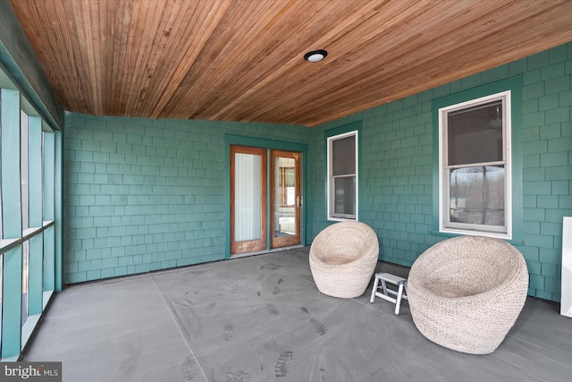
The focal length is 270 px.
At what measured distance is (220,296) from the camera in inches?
134

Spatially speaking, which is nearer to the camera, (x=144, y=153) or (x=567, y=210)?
(x=567, y=210)

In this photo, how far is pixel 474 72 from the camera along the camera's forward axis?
3.57 meters

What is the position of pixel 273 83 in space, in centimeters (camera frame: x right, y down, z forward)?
(-15, -137, 348)

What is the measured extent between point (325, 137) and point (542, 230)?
3899mm

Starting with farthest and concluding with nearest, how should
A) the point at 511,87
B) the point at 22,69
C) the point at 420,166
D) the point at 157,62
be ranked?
1. the point at 420,166
2. the point at 511,87
3. the point at 157,62
4. the point at 22,69

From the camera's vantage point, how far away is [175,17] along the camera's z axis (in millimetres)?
2023

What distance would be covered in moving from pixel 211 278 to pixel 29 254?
2109 millimetres

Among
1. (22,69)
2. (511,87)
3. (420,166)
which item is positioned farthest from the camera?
(420,166)

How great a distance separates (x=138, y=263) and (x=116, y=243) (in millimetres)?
461

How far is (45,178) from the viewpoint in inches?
136

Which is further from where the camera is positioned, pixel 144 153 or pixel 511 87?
pixel 144 153

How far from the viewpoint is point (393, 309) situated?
2.98 meters

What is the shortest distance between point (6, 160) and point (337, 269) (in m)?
3.14

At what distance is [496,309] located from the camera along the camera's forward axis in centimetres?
203

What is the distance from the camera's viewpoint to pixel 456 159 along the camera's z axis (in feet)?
12.9

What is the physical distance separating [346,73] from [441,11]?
125cm

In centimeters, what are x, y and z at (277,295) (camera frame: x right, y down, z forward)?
(-11, 131, 342)

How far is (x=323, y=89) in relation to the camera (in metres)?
3.79

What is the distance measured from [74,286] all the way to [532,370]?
5066 millimetres

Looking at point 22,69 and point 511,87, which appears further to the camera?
point 511,87

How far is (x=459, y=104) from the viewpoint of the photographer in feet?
12.5

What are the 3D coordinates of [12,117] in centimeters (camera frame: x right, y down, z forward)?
(-203, -54, 203)
